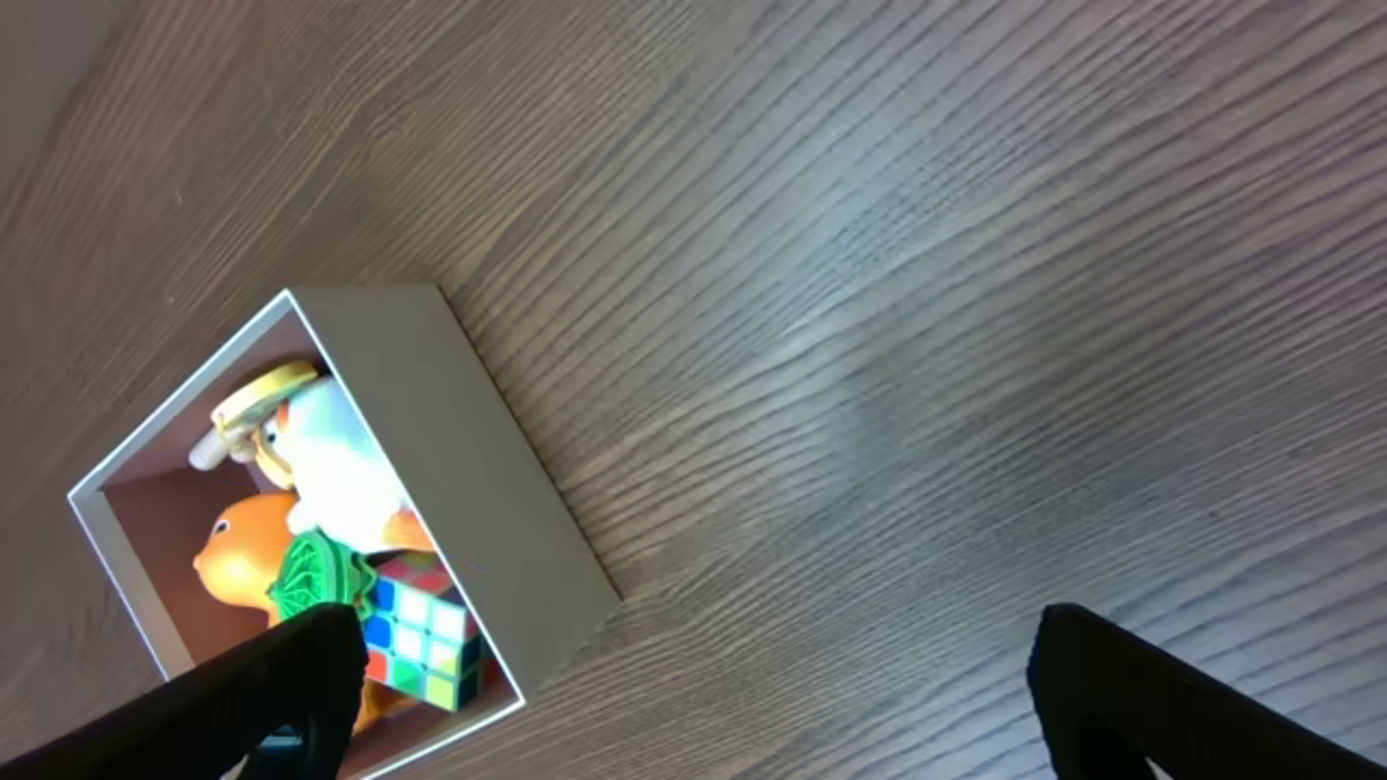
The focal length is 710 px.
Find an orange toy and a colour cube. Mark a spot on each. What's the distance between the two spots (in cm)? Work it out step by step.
Orange toy: at (239, 560), depth ≈ 35.3 cm
Colour cube: at (425, 646), depth ≈ 32.4 cm
Offset in the image plane ≈ 11.1 cm
Depth offset = 35.3 - 32.4 = 2.9 cm
Straight-line distance = √(offset in the image plane² + depth offset²) = √(11.1² + 2.9²) = 11.5 cm
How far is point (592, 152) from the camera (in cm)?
32.4
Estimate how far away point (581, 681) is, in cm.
37.0
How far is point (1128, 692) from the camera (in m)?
0.073
